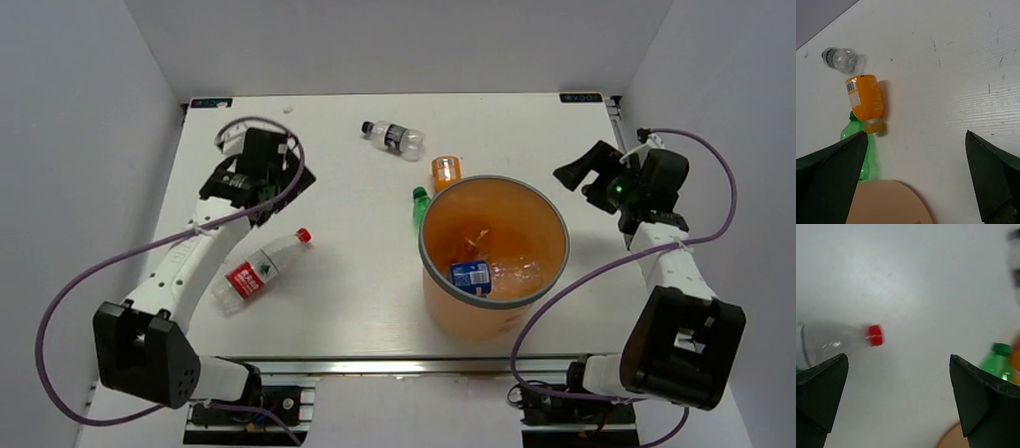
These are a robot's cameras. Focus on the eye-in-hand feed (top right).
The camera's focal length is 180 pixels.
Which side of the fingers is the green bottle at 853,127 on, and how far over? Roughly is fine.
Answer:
0.16 m left, approximately.
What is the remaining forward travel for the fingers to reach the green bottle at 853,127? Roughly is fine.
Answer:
Approximately 0.15 m.
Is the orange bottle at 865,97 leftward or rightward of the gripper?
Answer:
The answer is left.
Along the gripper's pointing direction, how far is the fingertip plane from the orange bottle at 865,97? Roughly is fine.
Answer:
About 0.17 m.
